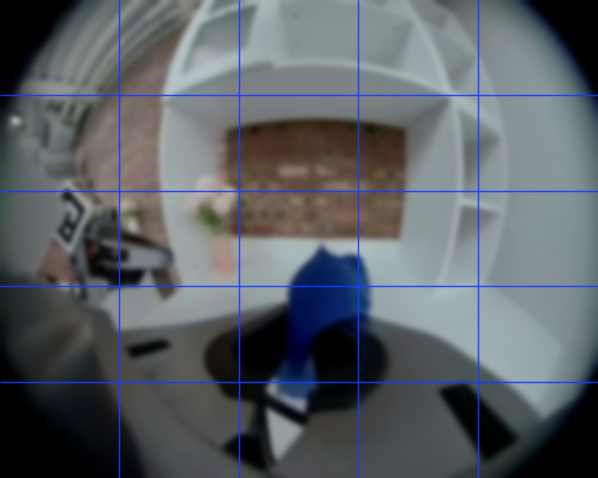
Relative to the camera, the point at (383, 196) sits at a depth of 52.2 centimetres.
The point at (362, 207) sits 54.3 centimetres from the camera.
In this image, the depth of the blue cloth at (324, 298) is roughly 7.5 centimetres.
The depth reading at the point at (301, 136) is 48.3 centimetres.
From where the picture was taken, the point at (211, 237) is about 45.5 centimetres away.
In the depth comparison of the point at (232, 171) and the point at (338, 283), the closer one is the point at (338, 283).
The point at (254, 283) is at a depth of 38.4 centimetres.
